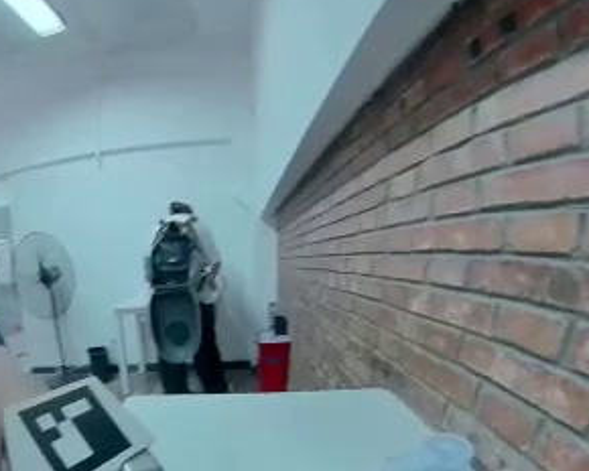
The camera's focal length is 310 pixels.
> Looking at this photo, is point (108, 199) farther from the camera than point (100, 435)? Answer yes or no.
Yes
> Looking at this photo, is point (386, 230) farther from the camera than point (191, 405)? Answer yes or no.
Yes
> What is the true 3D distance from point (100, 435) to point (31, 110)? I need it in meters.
~3.49 m
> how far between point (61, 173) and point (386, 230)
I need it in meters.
~2.83 m
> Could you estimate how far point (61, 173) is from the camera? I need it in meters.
~2.38 m
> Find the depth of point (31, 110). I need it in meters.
~2.36 m
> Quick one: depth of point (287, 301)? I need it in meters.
~2.08 m
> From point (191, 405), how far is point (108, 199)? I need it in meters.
~2.50 m
